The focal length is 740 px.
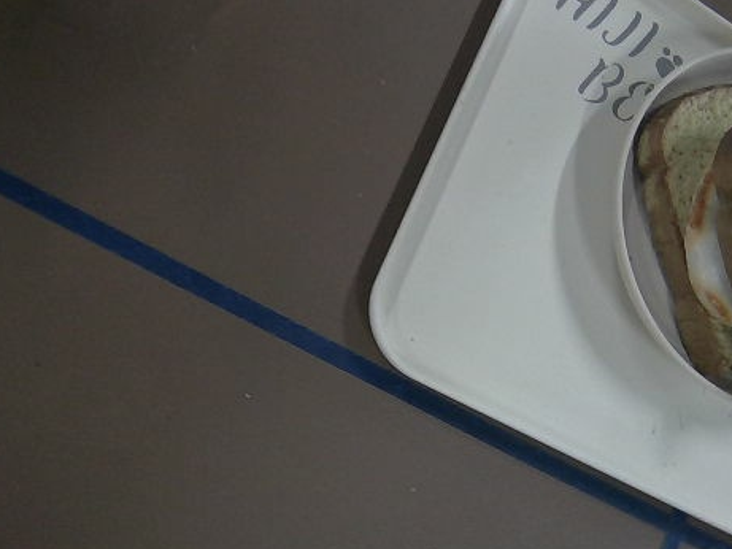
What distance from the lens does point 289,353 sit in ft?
1.113

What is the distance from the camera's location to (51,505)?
0.998ft

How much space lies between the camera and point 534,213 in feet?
1.252

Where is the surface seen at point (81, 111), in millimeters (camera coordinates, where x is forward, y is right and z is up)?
(324, -126, 72)

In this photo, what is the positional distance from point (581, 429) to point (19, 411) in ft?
0.859

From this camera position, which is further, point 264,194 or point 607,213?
point 607,213

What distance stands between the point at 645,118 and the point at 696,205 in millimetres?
58

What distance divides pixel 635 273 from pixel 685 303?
1.14 inches

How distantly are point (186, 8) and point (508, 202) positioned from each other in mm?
183

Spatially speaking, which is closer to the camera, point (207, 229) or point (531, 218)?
point (207, 229)

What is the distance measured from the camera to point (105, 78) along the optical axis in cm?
32.9

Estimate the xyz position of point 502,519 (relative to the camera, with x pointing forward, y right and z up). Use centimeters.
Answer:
(36.1, 6.6, -11.9)

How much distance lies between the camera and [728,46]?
43.1cm

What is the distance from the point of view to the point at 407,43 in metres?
0.374

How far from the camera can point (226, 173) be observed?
34.0cm

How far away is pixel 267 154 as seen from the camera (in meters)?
0.347

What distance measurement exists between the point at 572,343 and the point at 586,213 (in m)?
0.070

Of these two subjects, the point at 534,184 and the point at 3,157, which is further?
the point at 534,184

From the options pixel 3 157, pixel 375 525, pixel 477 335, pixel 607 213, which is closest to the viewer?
pixel 3 157

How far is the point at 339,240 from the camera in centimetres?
35.2

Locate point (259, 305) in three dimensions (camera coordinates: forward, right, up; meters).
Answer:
(0.338, -0.049, -0.014)

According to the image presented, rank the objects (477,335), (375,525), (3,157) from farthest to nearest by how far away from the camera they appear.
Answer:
(477,335)
(375,525)
(3,157)

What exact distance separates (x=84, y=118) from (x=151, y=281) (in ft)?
0.257
